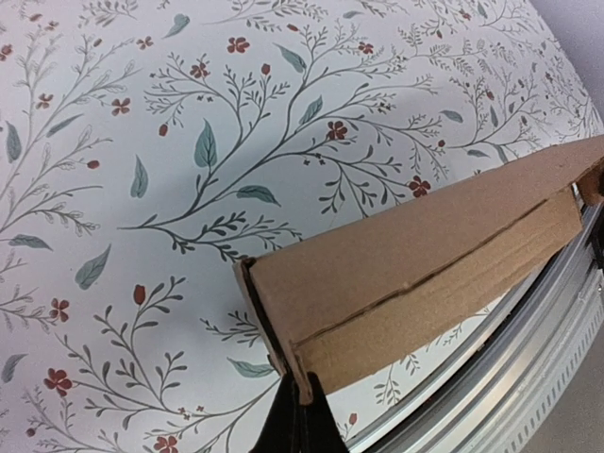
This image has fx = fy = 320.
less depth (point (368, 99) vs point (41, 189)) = Point (41, 189)
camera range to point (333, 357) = 9.8 cm
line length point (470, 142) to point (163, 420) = 31.2 cm
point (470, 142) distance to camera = 24.9 cm
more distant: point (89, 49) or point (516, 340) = Point (516, 340)
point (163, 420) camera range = 15.6 cm
